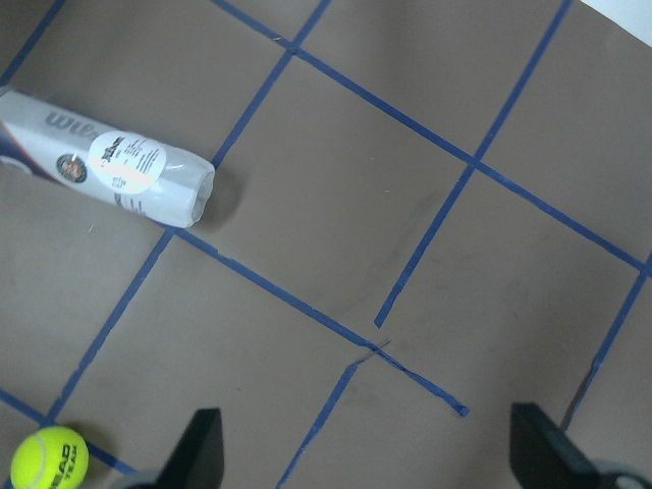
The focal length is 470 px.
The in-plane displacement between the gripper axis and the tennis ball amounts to 10.5 inches to the left and 6.5 inches down.
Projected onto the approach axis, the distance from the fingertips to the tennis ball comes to 9.9 inches.
